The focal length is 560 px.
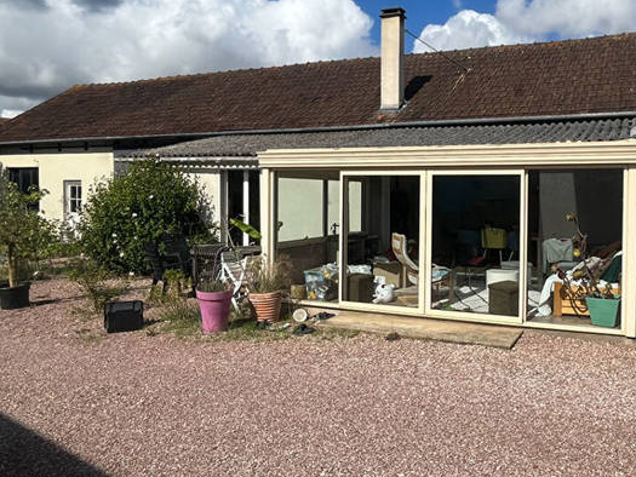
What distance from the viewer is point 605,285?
7.01 m

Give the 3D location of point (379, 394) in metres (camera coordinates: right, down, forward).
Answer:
(0.64, 1.52, 5.58)

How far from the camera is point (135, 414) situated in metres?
5.57

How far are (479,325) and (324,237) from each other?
438 centimetres

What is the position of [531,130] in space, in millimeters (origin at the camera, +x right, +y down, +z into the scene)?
(4380, -2231, 10740)

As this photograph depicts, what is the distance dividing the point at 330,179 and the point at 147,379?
19.1 ft

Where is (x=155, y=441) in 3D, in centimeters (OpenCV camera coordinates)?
(-122, 160, 497)

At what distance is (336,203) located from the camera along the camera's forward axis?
12.3 meters

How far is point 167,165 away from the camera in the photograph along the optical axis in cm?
1367

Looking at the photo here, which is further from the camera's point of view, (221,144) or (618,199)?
(221,144)

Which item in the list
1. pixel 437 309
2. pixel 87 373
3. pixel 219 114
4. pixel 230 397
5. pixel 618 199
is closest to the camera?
pixel 230 397

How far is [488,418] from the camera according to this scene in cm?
481

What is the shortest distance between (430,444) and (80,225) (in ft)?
37.2

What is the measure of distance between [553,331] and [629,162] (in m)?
2.49

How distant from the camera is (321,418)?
5.14 m

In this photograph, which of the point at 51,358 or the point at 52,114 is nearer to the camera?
the point at 51,358

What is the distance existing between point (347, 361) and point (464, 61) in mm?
11692

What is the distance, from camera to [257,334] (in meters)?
8.04

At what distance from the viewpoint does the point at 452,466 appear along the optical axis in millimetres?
4047

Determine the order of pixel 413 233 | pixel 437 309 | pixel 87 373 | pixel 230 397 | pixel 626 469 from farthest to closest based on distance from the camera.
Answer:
pixel 413 233, pixel 437 309, pixel 87 373, pixel 230 397, pixel 626 469

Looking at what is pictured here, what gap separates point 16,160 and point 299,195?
12.6 m

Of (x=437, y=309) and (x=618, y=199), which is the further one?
(x=618, y=199)

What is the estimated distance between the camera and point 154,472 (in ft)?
14.5
